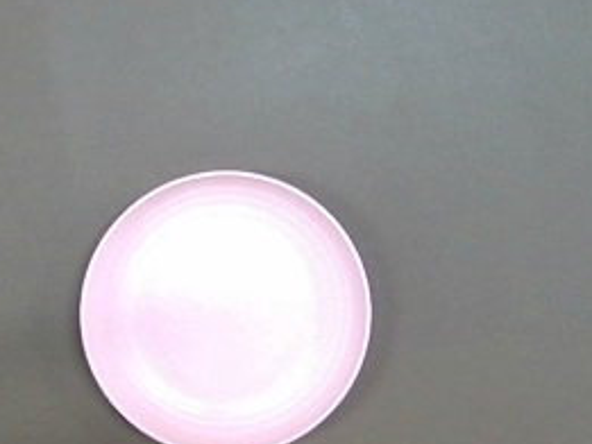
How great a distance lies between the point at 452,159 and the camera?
0.621 m

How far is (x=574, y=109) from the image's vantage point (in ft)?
2.057

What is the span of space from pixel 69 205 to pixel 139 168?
2.14 inches

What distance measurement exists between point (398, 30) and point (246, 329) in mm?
227

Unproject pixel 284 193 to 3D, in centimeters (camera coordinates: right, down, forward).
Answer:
(-0.9, -1.8, 59.3)

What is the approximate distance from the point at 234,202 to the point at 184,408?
0.149 meters

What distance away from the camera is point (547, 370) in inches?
25.07

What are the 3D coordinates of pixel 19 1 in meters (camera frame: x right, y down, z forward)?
(-0.184, -0.146, 0.586)

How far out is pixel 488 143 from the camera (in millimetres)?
622

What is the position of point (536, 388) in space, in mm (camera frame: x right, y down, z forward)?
(172, 121, 637)

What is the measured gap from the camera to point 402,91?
615mm

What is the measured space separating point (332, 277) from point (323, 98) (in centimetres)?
12.1

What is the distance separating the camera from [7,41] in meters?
0.587

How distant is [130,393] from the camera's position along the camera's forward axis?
0.594 m

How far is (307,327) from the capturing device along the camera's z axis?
2.010 feet

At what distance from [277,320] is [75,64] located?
221 millimetres

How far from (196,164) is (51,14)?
13.7 centimetres

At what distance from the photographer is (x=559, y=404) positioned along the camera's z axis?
639 mm
